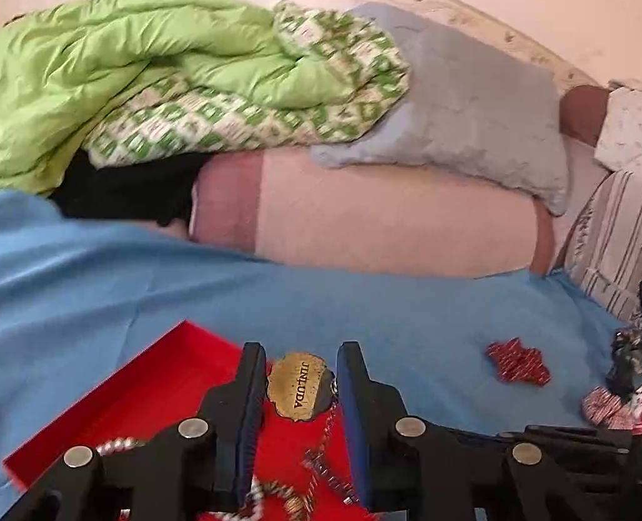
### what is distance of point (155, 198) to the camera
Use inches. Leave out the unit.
23.1

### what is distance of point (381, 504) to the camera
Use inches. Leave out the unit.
2.6

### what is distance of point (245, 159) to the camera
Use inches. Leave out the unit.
23.2

